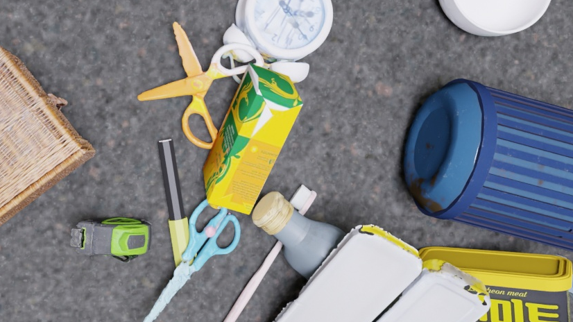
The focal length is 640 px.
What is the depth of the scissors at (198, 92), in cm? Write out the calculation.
Edges: (248, 42), (188, 139)
Actual size parallel to the image plane ≈ 10.5 cm
Size in the image = √((248 − 188)² + (139 − 42)²) = 114 px
Depth = focal length × actual size ÷ size in the image = 640 × 10.5 ÷ 114 = 58.9 cm
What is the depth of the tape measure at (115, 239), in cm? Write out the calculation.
Edges: (71, 233), (150, 242)
Actual size parallel to the image plane ≈ 7.1 cm
Size in the image = √((150 − 71)² + (242 − 233)²) = 80 px
Depth = focal length × actual size ÷ size in the image = 640 × 7.1 ÷ 80 = 56.8 cm
